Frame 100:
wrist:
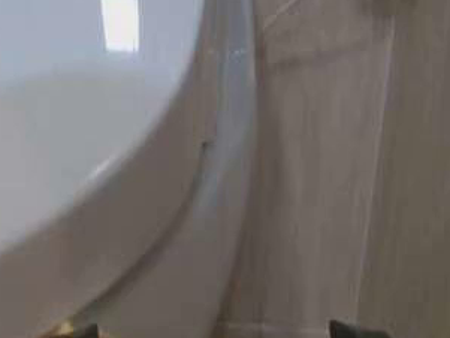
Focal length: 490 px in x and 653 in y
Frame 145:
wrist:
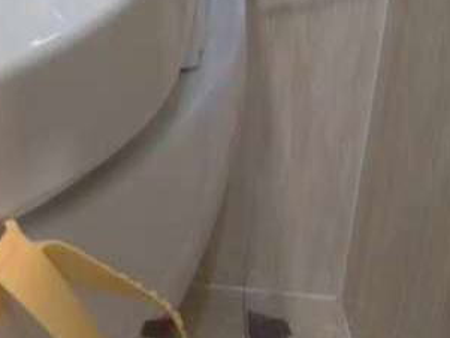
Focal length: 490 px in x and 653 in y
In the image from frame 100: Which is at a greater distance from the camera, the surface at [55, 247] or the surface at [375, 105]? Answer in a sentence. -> When the surface at [55, 247] and the surface at [375, 105] are compared by camera distance, the farther is the surface at [375, 105].
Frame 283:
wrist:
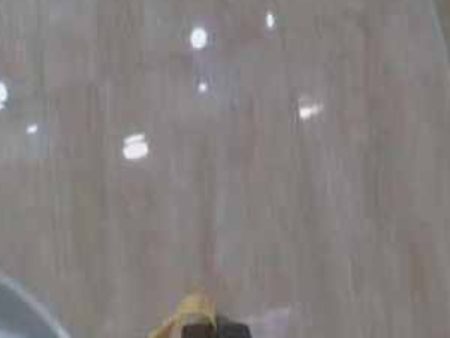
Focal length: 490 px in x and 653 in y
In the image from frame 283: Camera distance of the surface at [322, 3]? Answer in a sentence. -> The surface at [322, 3] sits 24.4 inches from the camera.
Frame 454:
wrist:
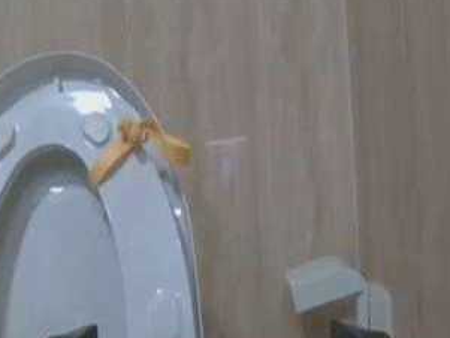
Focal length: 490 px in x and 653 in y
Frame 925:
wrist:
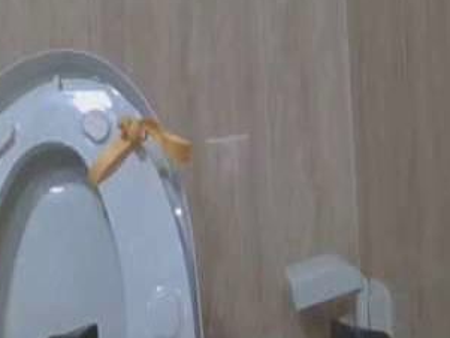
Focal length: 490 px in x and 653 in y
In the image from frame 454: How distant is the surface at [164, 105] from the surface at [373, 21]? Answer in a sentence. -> As the crow flies, the surface at [373, 21] to the surface at [164, 105] is 15.3 inches.
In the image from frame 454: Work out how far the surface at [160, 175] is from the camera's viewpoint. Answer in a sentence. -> The surface at [160, 175] appears at a camera distance of 24.3 inches.
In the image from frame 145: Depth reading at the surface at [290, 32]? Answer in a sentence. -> The depth of the surface at [290, 32] is 30.0 inches.
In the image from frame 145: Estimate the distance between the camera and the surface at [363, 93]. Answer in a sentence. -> By my estimate, the surface at [363, 93] is 30.6 inches from the camera.
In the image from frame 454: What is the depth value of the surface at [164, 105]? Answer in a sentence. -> The camera is separated from the surface at [164, 105] by 36.9 inches.
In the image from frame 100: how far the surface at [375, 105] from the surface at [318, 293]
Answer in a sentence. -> The straight-line distance between the surface at [375, 105] and the surface at [318, 293] is 9.9 inches.
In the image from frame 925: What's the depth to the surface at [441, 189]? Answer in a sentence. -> Relative to the camera, the surface at [441, 189] sits at a depth of 23.8 inches.
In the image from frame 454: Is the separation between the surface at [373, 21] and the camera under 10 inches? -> no
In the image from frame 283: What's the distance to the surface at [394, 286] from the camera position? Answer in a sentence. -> From the lens, the surface at [394, 286] is about 21.5 inches away.
